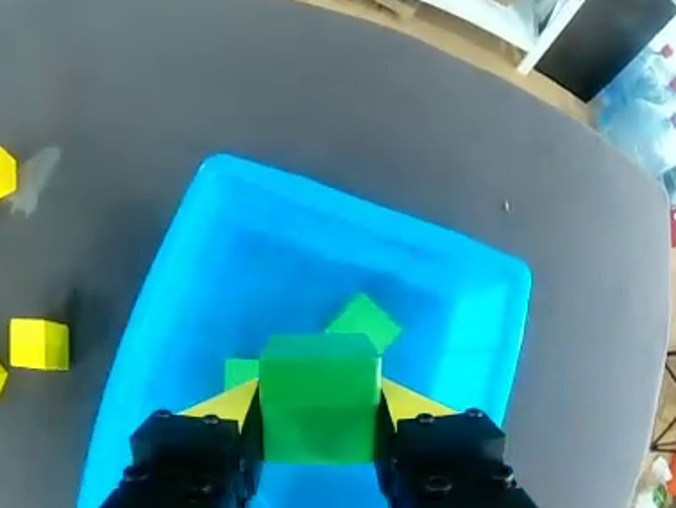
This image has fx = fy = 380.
How far is the green cube seen at (319, 396) from where the picture was taken in inches? 4.0 in
Looking at this photo, what's the depth of the point at (521, 229) in inches? 10.0 in
depth from camera for the point at (447, 72)
Answer in inches. 11.3 in
Find the distance between the point at (447, 72) and the point at (422, 45). Answer in inches. 1.4 in
camera to the point at (399, 303) longer than camera to the point at (185, 206)? Reply YES or NO. YES
What depth would a depth sensor at the camera report for the point at (88, 142) in inches? 9.2 in
What is the depth value of the point at (422, 45) in inches? 11.5 in
